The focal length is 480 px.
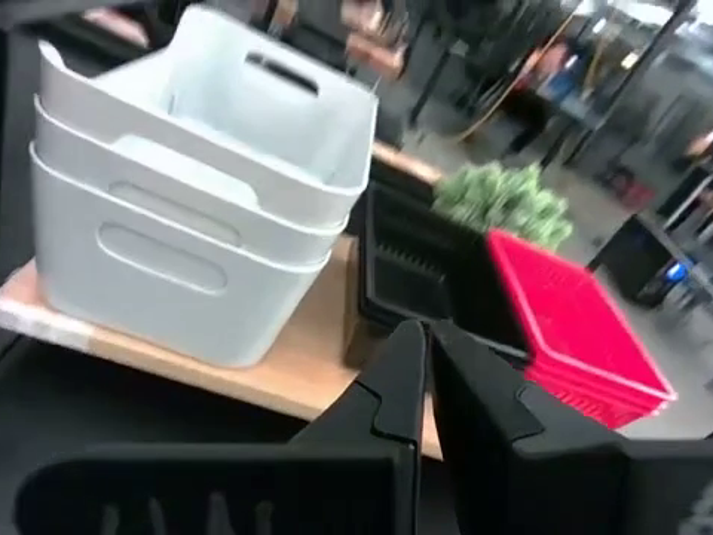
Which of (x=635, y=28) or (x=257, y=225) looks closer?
(x=257, y=225)

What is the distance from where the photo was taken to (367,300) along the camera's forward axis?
270 millimetres

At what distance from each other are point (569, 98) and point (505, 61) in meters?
0.620

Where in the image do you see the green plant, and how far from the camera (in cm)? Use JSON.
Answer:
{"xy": [504, 201], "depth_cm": 48.0}

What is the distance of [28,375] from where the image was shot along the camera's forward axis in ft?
0.894

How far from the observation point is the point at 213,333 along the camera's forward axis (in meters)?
0.254

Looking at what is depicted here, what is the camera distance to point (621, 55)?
11.720 feet

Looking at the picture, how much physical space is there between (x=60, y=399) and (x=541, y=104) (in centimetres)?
404.9

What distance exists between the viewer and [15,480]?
0.233 metres

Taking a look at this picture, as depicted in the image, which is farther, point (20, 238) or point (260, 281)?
point (20, 238)

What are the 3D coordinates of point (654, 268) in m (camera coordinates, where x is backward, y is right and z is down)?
(-2.958, 1.902, 0.004)

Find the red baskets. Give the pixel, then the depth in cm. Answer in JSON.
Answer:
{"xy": [571, 335], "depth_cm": 43.2}

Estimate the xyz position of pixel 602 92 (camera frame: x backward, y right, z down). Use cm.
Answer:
(-369.8, 194.5, -138.3)

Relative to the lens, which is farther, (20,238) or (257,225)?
(20,238)

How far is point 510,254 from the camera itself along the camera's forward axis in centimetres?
40.7

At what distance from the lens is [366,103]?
1.145 feet

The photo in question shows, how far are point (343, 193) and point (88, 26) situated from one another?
578 millimetres

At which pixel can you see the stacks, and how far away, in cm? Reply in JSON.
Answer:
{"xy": [201, 177], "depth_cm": 20.4}

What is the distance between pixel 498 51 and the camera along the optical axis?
3555 mm

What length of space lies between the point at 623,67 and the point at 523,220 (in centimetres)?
396.6
